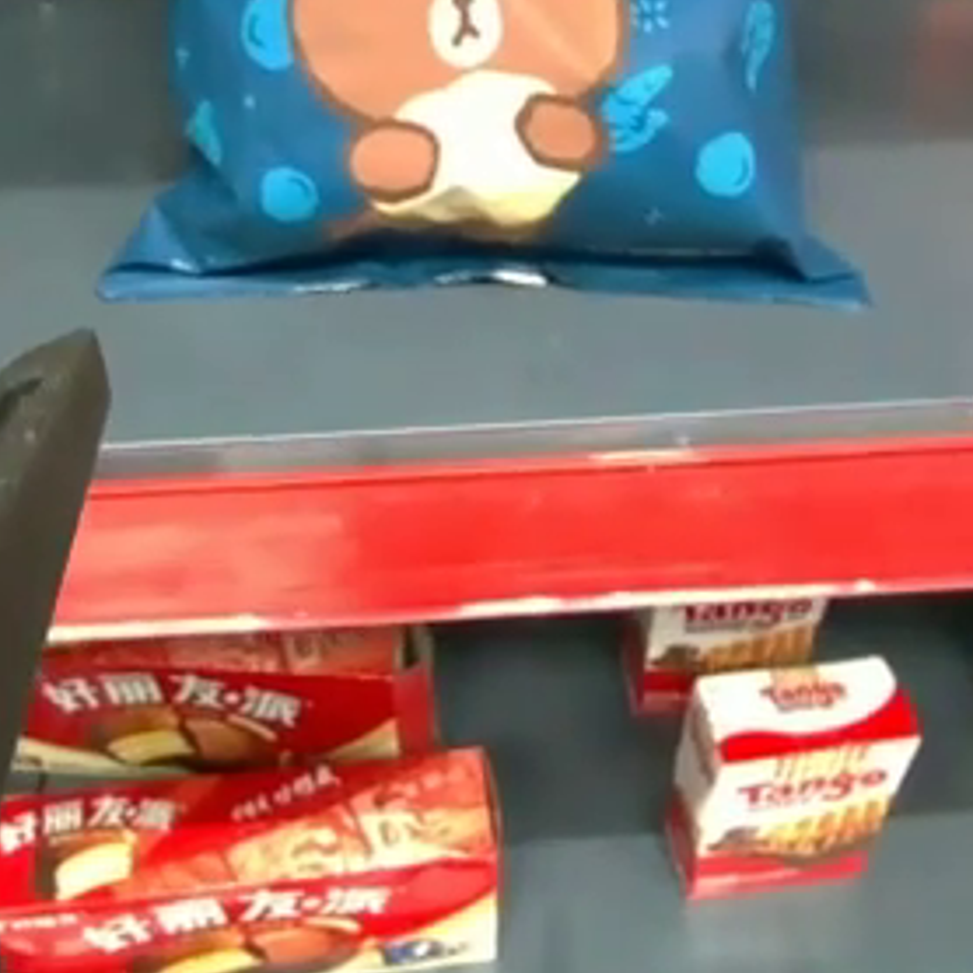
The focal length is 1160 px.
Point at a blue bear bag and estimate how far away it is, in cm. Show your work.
Pixel: (488, 75)
Edges: (172, 35), (784, 41)
Span in the image = √((784 - 172)² + (41 - 35)²) = 612 px
True span ≈ 15.4 cm
Distance = focal length × true span / span in the image = 1160 × 15.4 / 612 = 29.2 cm
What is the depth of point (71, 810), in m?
0.514
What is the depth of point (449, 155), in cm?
27.7
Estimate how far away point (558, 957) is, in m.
0.563
